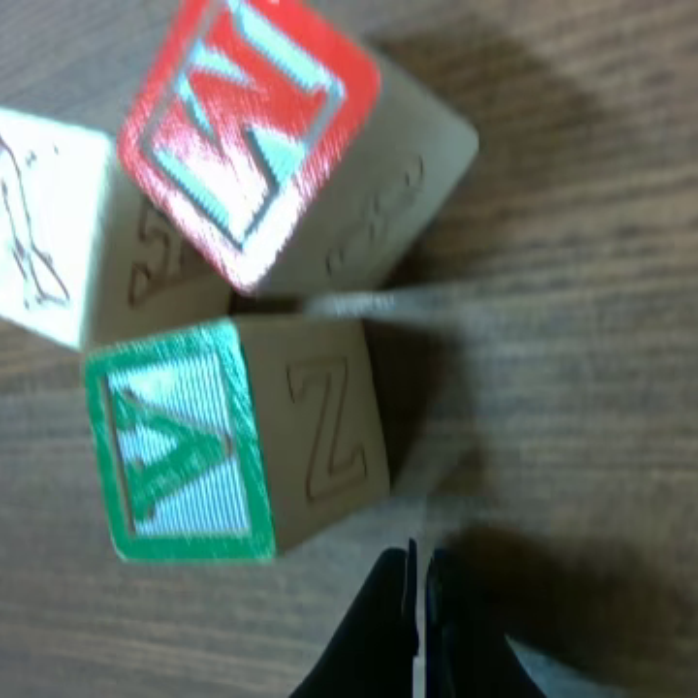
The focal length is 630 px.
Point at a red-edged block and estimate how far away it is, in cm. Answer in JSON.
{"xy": [264, 97], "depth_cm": 7.0}
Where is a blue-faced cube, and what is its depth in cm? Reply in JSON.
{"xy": [235, 413], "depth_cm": 7.5}
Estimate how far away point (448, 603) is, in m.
0.073
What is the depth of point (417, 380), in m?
0.099
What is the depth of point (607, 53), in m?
0.083
